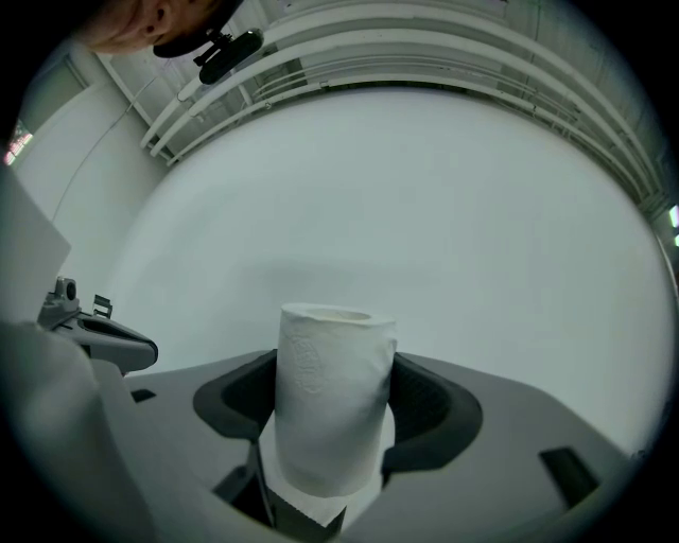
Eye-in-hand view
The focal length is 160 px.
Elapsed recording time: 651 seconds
What depth does the camera see pixel x=348, y=404 at in centimeters? Roughly is fine. Number only. 7
what depth is pixel x=293, y=216 at
Measure in centimeters. Roughly is fine. Number only. 25
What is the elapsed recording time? The elapsed recording time is 651 seconds.
Which of pixel x=273, y=204 or pixel x=367, y=250 is the shorter distance from the camera? pixel x=367, y=250
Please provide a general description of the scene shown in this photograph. The wide-angle photograph shows a white paper roll held upright between the dark jaws of a grey gripper. A large plain white surface fills the background, with pale pipes or beams running along the ceiling above it. Part of a person's head is visible at the upper left, and a second grey device can be seen at the left.
How far from the camera would you say the white toilet paper roll located at x=333, y=403 is in centimeters? Roughly is fine. Number only. 7
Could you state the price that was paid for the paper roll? The photo cannot show that.
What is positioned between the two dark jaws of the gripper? A white paper roll.
